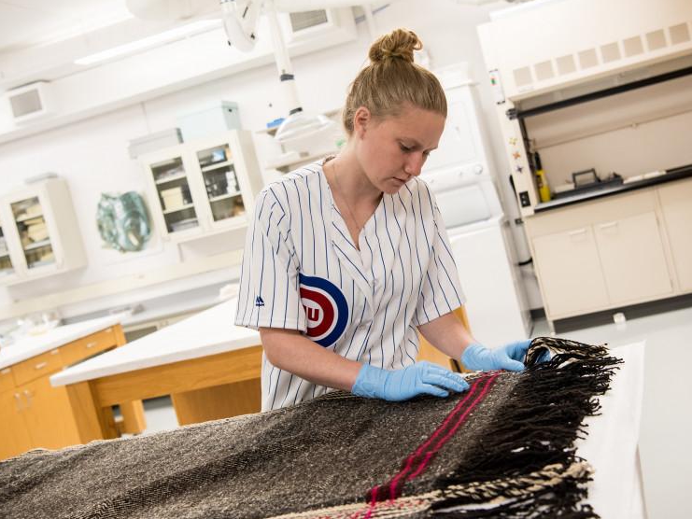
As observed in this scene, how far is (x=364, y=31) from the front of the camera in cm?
593

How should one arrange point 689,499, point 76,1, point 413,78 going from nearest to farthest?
1. point 413,78
2. point 689,499
3. point 76,1

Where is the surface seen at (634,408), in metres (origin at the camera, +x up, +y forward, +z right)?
(-0.23, 1.04, 0.44)

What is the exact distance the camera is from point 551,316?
5186 mm

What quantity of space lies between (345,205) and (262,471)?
67 cm

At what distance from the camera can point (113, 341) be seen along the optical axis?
17.9 ft

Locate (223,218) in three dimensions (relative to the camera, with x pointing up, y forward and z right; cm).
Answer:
(36, 621, -109)

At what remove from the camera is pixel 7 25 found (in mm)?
5095

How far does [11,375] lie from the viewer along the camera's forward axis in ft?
14.5

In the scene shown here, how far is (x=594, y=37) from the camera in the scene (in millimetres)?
4837

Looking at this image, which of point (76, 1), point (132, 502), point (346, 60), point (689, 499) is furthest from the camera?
point (346, 60)

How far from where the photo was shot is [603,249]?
197 inches

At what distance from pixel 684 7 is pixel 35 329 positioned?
5.36m

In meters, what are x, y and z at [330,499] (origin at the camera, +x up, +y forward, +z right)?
(-0.31, 0.91, -0.02)

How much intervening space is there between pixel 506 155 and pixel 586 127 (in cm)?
68

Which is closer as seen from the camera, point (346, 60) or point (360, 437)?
point (360, 437)

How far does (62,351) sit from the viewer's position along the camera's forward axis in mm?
4883

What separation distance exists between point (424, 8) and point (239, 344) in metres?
4.06

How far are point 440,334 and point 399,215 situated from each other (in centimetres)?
32

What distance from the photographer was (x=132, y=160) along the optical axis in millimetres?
6733

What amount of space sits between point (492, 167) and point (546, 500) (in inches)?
196

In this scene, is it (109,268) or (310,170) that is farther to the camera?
(109,268)

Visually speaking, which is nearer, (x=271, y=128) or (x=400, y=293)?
(x=400, y=293)
